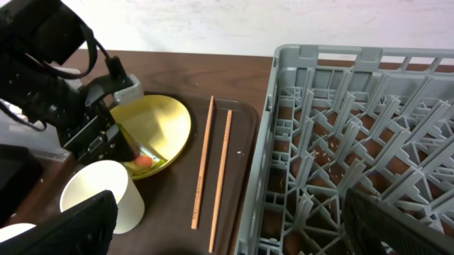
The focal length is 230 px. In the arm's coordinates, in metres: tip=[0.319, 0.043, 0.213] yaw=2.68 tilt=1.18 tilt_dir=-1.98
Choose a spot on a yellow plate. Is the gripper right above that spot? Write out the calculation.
Yellow plate: at (154, 117)
Spot straight below the gripper: below the picture
Offset right in the picture ≈ -0.162 m
Offset up in the picture ≈ 0.272 m
Picture right, in the arm's axes = (cos(yaw), sin(yaw)) = (cos(2.68), sin(2.68)) = (-0.895, 0.445)
Picture up, in the arm's axes = (-sin(yaw), cos(yaw)) = (-0.445, -0.895)
Move = offset right × picture right + offset up × picture up = -0.162 × (-0.895, 0.445) + 0.272 × (-0.445, -0.895) = (0.024, -0.316) m
Target = tip + move = (0.319, 0.043) + (0.024, -0.316) = (0.343, -0.273) m
Length of the move = √(0.024² + (-0.316)²) = 0.317 m
Lined up (within 0.02 m)? 0.317 ≥ 0.02, so no
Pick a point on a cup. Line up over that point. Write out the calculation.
Cup: at (103, 176)
Spot straight below the gripper: below the picture
Offset right in the picture ≈ -0.171 m
Offset up in the picture ≈ 0.108 m
Picture right, in the arm's axes = (cos(yaw), sin(yaw)) = (cos(2.68), sin(2.68)) = (-0.895, 0.445)
Picture up, in the arm's axes = (-sin(yaw), cos(yaw)) = (-0.445, -0.895)
Move = offset right × picture right + offset up × picture up = -0.171 × (-0.895, 0.445) + 0.108 × (-0.445, -0.895) = (0.105, -0.173) m
Target = tip + move = (0.319, 0.043) + (0.105, -0.173) = (0.424, -0.130) m
Length of the move = √(0.105² + (-0.173)²) = 0.202 m
Lined up already (within 0.02 m)? 0.202 ≥ 0.02, so no
